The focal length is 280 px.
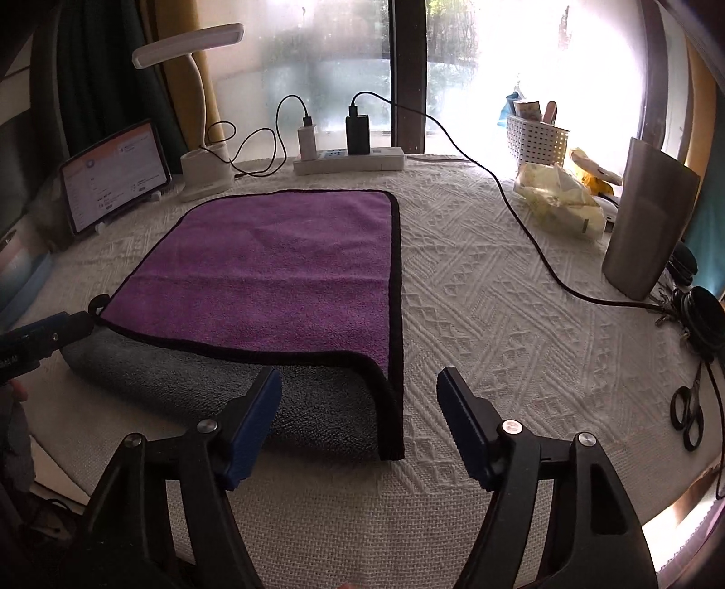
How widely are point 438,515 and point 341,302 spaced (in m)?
0.154

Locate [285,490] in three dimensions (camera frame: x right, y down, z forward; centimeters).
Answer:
(-3.7, 9.8, 11.2)

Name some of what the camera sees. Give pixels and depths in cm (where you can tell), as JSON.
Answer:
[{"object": "steel tumbler", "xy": [647, 218]}, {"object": "power strip", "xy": [349, 158], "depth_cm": 42.6}]

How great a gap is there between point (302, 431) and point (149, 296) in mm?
212

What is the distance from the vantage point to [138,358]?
15.5cm

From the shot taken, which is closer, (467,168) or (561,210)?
(561,210)

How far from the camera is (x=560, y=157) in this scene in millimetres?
353

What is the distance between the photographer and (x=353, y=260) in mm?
240

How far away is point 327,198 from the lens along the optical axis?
34.1cm

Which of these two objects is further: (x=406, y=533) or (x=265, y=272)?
(x=265, y=272)

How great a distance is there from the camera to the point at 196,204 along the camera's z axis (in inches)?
15.37

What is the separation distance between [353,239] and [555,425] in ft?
0.749

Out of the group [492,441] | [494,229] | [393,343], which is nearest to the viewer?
[492,441]

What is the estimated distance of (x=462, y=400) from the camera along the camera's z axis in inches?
3.44

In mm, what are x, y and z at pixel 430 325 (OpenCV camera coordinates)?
(50, 20, 189)

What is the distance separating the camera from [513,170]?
0.421m

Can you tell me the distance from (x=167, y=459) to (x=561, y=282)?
293 mm

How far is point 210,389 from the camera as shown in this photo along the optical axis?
0.137 metres
